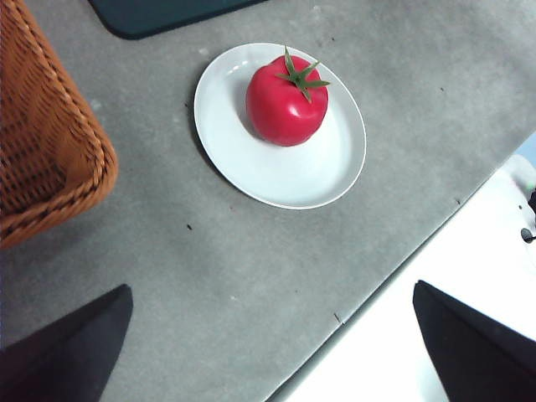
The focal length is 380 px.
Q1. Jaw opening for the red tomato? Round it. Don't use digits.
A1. Seven centimetres.

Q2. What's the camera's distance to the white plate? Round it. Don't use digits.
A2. Thirty-nine centimetres.

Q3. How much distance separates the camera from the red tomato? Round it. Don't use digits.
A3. Thirty-three centimetres.

